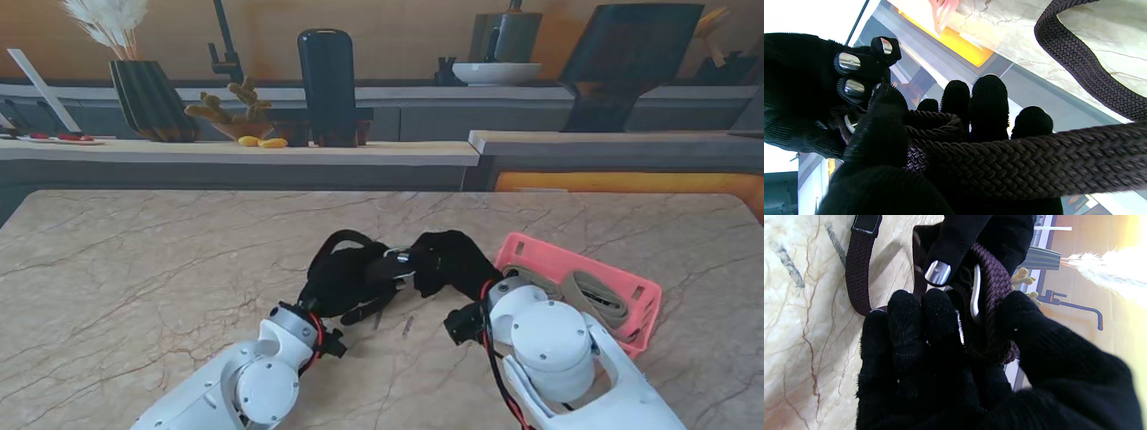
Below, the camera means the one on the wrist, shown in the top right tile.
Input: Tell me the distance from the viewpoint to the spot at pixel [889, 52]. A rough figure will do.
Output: Estimated at 13 centimetres.
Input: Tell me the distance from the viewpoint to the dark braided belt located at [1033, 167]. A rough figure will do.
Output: Estimated at 7 centimetres.
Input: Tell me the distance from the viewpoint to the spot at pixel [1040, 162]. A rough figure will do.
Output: Estimated at 7 centimetres.
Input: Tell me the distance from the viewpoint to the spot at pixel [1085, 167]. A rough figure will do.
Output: Estimated at 6 centimetres.
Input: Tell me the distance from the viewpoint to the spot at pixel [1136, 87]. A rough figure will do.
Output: Estimated at 18 centimetres.
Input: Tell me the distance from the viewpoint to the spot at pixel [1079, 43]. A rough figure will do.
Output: Estimated at 18 centimetres.
